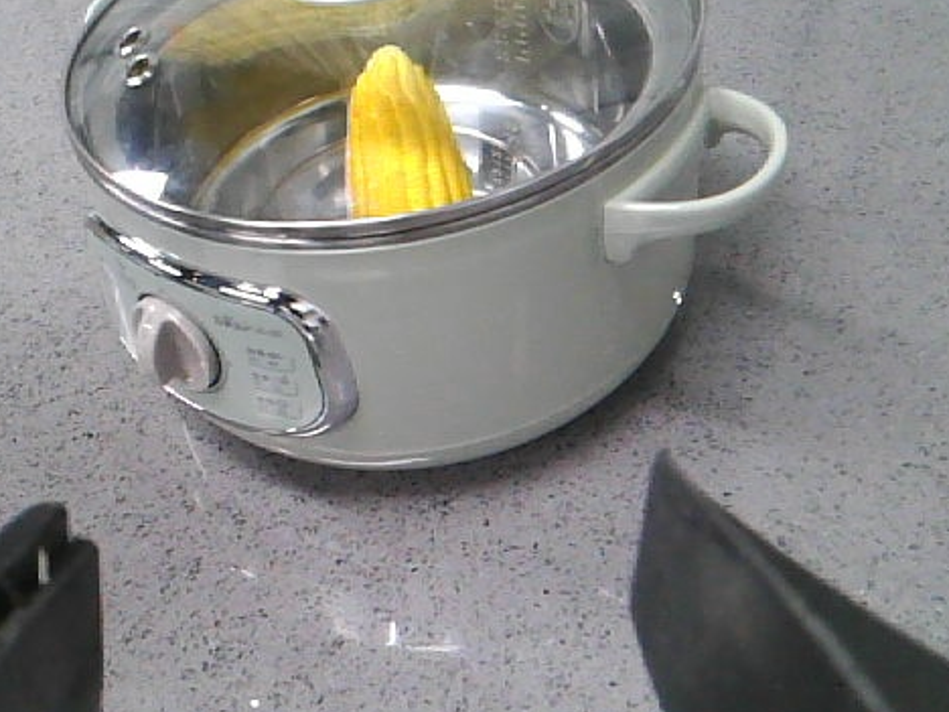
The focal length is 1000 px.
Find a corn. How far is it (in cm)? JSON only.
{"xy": [408, 167], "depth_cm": 38.9}
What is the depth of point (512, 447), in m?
0.374
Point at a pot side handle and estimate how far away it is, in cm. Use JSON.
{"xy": [637, 222], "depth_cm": 31.1}
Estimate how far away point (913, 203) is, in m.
0.465
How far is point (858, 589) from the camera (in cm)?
34.0
